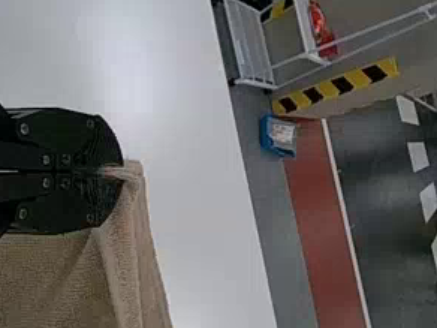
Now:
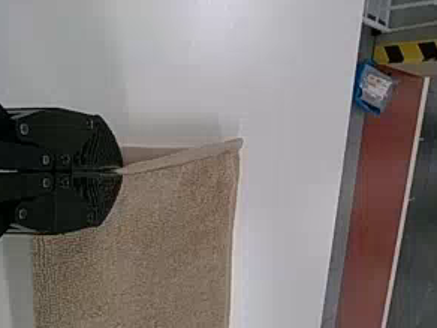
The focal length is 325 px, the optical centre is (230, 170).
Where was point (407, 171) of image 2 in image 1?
[338, 201]
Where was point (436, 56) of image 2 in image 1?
[320, 97]
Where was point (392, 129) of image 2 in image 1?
[311, 167]
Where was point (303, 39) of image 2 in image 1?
[174, 65]
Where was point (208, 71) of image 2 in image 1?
[96, 91]
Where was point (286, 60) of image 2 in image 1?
[164, 81]
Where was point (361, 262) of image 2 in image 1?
[330, 300]
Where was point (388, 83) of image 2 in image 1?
[291, 127]
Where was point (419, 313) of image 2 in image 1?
out of view
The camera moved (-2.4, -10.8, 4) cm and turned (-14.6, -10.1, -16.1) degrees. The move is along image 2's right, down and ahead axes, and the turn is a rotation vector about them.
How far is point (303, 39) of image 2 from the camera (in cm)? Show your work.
In image 1: (174, 65)
Lens distortion: small
Corrected for the turn = (174, 65) rotated by (14.6, 10.1, 16.1) degrees = (276, -40)
Parallax in y = -40 − 39 = -79 px
Pixels from centre = -40 − 170 = -210 px
Depth = (focal length × move down − pixels from centre × move ahead) ÷ parallax = (325 × (-10.8) − (-210) × 4) ÷ (-79) = (-3510 − (-840)) ÷ (-79) = -2670 ÷ (-79) = 33.8 cm
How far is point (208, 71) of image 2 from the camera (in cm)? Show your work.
In image 1: (96, 91)
Lens distortion: small
Corrected for the turn = (96, 91) rotated by (14.6, 10.1, 16.1) degrees = (188, -27)
Parallax in y = -27 − 71 = -98 px
Pixels from centre = -27 − 170 = -197 px
Depth = (focal length × move down − pixels from centre × move ahead) ÷ parallax = (325 × (-10.8) − (-197) × 4) ÷ (-98) = (-3510 − (-788)) ÷ (-98) = -2722 ÷ (-98) = 27.8 cm
